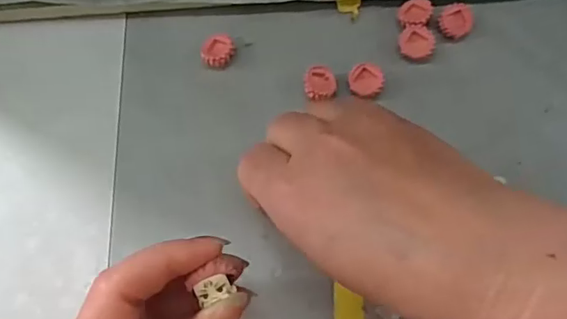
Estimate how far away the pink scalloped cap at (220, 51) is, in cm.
30.2
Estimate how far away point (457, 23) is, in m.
0.298
